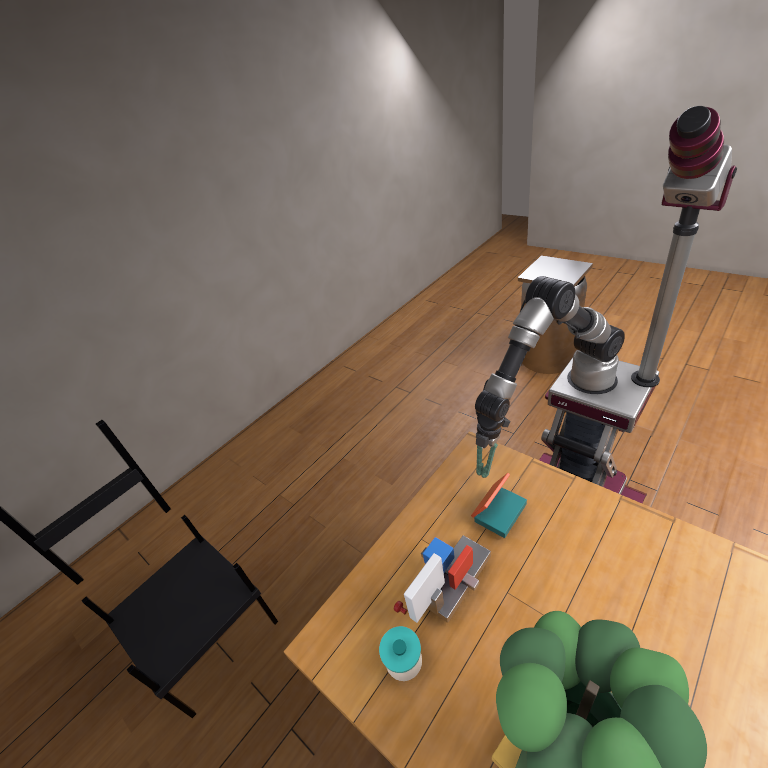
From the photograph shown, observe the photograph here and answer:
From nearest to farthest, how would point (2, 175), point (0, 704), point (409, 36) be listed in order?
point (2, 175) → point (0, 704) → point (409, 36)

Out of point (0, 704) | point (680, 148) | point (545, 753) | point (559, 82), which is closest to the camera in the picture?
point (545, 753)

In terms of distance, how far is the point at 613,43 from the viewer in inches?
140.50

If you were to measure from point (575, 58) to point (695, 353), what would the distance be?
8.773 feet

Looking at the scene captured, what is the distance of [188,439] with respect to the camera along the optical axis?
3.010 m

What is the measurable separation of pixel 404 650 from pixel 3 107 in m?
2.528

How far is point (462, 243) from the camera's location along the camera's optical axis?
4.914m

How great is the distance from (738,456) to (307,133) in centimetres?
329.6

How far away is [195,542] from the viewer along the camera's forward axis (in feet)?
6.489

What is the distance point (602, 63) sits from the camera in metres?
3.685

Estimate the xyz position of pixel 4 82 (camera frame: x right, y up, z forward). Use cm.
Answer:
(-155.3, 123.4, 182.5)

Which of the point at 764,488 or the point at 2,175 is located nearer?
the point at 2,175

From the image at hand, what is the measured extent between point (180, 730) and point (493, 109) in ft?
17.836

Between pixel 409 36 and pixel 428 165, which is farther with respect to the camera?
pixel 428 165

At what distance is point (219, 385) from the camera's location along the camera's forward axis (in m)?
3.067

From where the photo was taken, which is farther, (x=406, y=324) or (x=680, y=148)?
(x=406, y=324)

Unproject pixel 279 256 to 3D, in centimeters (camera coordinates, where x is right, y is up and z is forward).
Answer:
(-73.1, 89.1, 311.8)

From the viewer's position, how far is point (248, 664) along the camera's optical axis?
2062 millimetres

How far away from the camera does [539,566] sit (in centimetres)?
121.9

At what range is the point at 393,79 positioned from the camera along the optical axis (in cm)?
342.0

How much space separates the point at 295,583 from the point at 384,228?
9.436ft

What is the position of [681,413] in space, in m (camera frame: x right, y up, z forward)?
(1.876, -0.186, 2.812)

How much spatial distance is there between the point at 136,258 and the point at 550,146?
12.617ft
